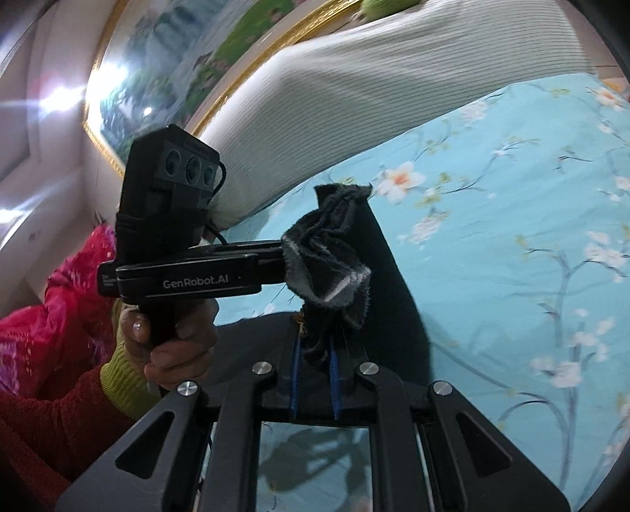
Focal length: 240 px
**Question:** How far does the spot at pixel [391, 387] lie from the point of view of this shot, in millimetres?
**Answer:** 67 millimetres

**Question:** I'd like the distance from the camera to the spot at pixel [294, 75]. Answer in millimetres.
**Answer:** 440 millimetres

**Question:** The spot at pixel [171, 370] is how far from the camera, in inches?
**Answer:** 5.2 inches

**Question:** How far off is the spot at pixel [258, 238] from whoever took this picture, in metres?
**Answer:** 0.618 metres

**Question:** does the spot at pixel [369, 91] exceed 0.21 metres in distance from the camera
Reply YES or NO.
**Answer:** YES

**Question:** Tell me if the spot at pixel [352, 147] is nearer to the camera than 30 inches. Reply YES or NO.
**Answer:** YES

